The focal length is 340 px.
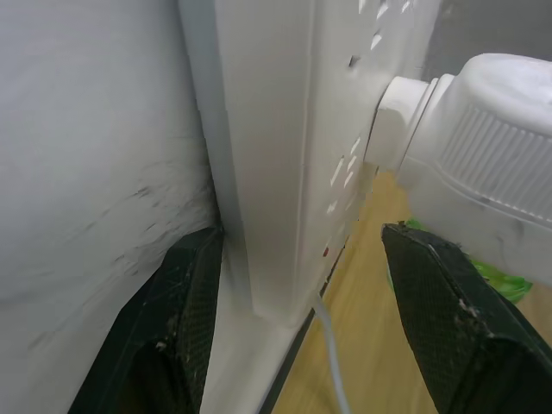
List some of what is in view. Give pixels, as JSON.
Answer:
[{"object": "heater", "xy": [492, 147]}]

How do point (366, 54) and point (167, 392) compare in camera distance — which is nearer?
point (167, 392)

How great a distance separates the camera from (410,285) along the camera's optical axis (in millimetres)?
81

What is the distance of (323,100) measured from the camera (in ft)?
0.226

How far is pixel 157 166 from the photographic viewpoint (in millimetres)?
78

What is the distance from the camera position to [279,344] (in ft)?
0.861

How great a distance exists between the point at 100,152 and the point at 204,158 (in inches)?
1.06

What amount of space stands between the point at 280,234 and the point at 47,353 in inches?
2.29

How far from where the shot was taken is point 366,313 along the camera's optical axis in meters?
0.329

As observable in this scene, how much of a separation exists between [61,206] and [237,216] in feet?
0.131

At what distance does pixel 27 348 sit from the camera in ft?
0.212

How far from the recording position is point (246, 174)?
0.078m

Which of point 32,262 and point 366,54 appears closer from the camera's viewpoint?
point 32,262

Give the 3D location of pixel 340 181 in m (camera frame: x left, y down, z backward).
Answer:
(-0.020, -0.008, -0.103)

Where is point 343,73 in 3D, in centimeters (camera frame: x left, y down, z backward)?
(-1.6, -3.1, -8.0)

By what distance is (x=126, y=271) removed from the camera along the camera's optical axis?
0.079 metres
